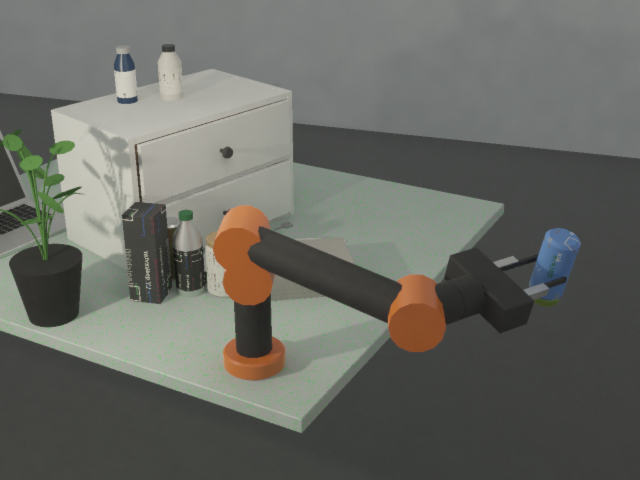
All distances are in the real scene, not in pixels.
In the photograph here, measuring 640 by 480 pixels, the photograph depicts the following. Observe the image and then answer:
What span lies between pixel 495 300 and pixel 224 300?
689mm

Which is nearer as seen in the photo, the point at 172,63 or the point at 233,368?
the point at 233,368

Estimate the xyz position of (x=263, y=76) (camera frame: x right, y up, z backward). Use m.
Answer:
(-0.338, 0.977, -5.615)

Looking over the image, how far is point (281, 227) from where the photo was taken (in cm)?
233.2

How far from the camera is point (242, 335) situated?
1721mm

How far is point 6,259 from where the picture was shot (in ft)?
7.158

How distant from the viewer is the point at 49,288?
1.851 m

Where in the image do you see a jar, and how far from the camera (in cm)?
(555, 263), 160.8 cm

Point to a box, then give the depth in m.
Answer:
[147, 252], 1.941 m

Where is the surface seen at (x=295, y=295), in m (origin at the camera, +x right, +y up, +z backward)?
(-0.052, -0.118, -2.004)

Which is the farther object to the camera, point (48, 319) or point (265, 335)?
point (48, 319)

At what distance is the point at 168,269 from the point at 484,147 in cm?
354.7

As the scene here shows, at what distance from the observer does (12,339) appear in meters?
3.442

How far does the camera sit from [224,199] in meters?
2.201

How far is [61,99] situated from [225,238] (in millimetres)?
4844

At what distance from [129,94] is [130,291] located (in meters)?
0.484

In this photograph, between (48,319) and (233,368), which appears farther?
(48,319)

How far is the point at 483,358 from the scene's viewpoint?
10.893 feet

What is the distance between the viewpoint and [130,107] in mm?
2160
